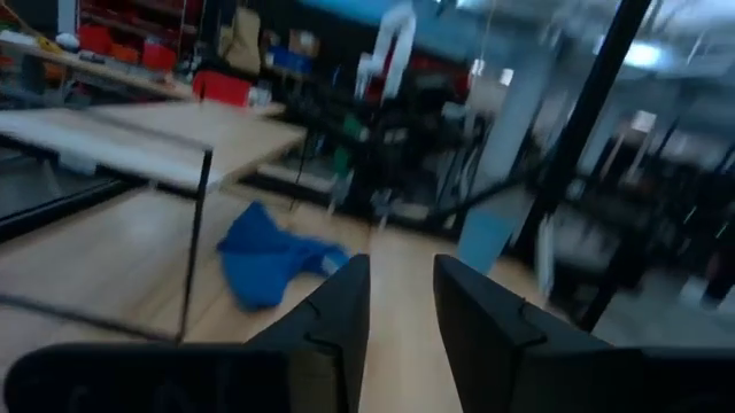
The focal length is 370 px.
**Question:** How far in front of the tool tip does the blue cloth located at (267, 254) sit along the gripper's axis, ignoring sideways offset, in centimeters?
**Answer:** approx. 33.9 centimeters

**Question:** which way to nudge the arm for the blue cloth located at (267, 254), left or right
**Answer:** left

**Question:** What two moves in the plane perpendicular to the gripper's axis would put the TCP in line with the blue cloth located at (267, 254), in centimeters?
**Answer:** 14.6 centimeters left; 16.4 centimeters down

